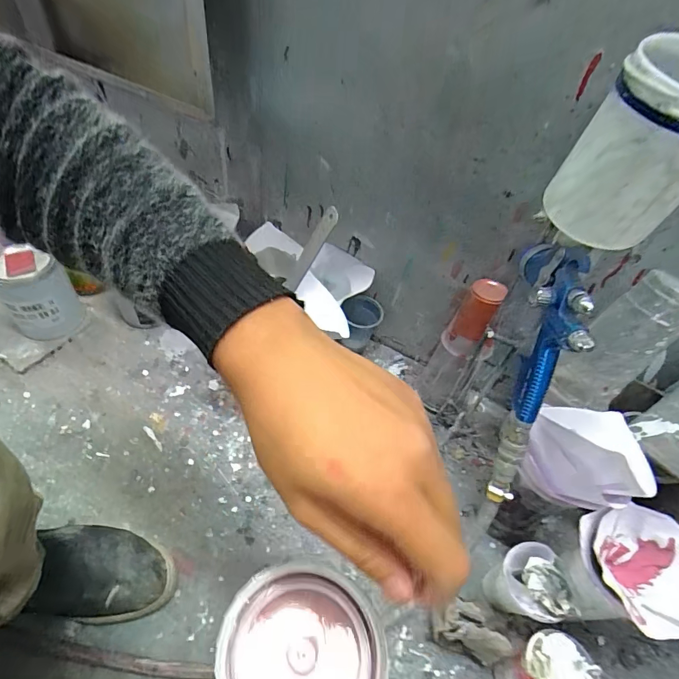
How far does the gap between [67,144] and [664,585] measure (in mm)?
613

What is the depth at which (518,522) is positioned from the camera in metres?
0.517

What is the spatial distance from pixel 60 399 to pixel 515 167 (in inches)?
27.93

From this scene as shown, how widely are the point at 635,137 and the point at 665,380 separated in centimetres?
39.6

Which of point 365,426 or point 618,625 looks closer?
point 365,426

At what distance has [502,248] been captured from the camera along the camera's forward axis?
558mm

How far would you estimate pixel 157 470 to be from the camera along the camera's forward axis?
57.1 cm

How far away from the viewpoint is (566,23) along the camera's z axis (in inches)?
16.86

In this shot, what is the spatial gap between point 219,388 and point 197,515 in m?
0.206

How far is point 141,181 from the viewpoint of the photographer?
0.218 meters

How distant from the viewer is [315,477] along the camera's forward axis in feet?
0.550

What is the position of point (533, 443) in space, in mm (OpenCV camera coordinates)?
(212, 116, 461)

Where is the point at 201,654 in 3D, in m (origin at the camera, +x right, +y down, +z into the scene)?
(-0.160, 0.363, 0.440)

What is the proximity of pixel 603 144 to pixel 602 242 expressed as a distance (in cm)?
7.5

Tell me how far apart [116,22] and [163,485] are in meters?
0.626

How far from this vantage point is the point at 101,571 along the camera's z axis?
445mm

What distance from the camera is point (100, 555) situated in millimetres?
454

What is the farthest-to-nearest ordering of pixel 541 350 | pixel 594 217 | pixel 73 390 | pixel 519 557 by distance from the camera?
pixel 73 390
pixel 519 557
pixel 541 350
pixel 594 217

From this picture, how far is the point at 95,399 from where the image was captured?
0.623 meters

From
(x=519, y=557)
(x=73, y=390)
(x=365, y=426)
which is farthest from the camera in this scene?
(x=73, y=390)

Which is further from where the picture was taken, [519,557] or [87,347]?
[87,347]

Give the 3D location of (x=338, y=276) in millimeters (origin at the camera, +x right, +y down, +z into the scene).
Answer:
(-4, -105, 709)

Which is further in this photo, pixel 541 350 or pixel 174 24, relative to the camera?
pixel 174 24
